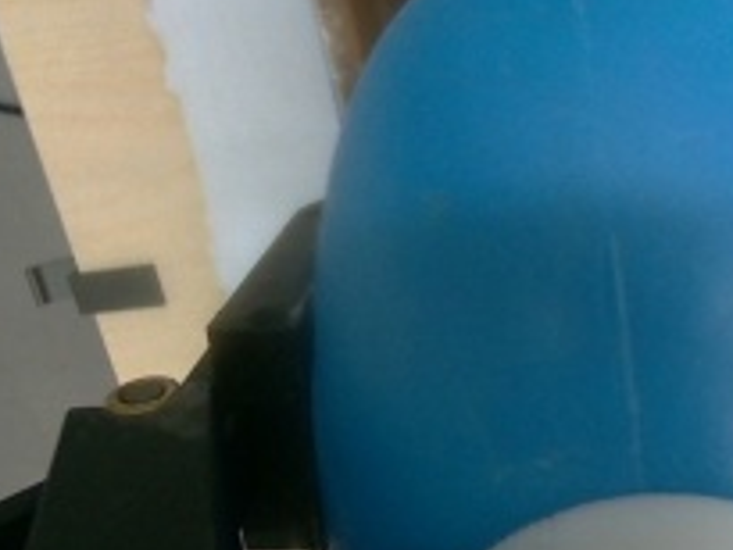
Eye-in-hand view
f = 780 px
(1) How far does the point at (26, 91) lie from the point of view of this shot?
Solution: 375 mm
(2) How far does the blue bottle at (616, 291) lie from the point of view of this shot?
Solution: 64 mm
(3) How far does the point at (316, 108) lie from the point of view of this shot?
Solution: 329 mm
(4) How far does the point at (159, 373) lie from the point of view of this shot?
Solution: 413 mm
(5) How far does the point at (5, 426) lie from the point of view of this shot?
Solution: 1309 mm
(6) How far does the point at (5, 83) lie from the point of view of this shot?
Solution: 1095 mm
